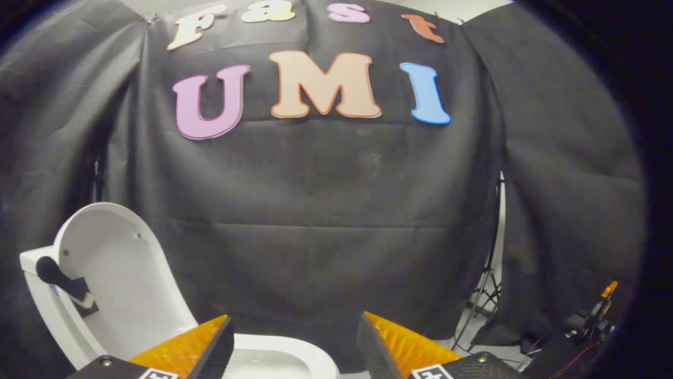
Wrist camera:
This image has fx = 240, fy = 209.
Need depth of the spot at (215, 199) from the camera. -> 69.9 centimetres.
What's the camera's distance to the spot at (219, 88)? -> 73.5 centimetres.
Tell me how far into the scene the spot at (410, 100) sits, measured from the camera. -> 78.2 centimetres.
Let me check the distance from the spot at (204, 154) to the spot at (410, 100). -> 72.7 centimetres.
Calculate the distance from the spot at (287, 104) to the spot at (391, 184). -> 44.0 centimetres.
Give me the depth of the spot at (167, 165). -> 69.1 centimetres.
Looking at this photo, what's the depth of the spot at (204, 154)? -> 71.1 centimetres.
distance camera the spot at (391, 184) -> 75.8 centimetres.
